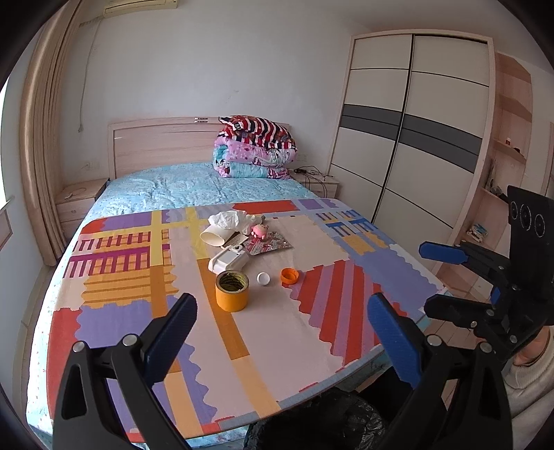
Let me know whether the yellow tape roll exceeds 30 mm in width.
yes
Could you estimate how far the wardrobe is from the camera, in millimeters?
1413
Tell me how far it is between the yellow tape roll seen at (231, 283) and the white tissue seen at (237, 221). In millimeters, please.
143
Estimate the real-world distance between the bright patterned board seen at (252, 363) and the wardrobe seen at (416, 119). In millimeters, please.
2093
